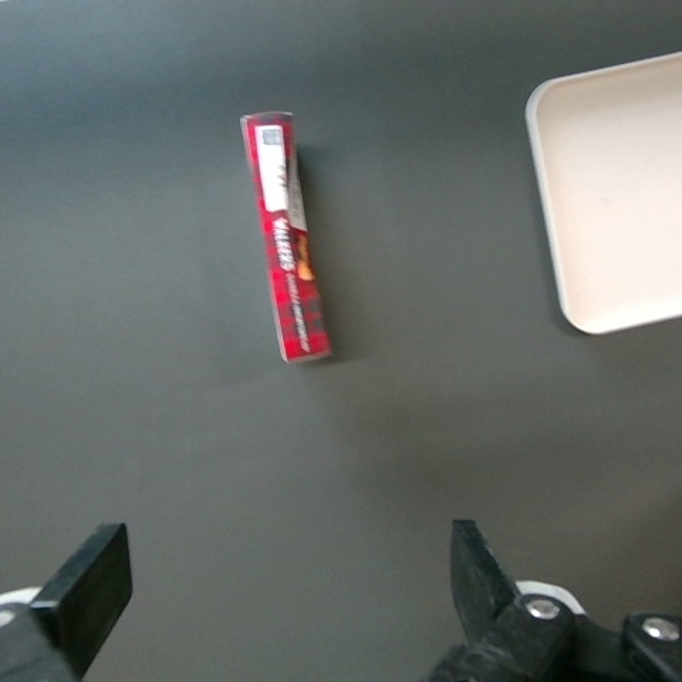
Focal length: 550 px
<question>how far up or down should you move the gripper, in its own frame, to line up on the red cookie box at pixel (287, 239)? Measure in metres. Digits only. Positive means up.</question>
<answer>0.093</answer>
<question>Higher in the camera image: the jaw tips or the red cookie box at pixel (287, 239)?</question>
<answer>the red cookie box at pixel (287, 239)</answer>
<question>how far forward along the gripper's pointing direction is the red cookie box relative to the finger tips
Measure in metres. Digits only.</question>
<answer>0.352</answer>
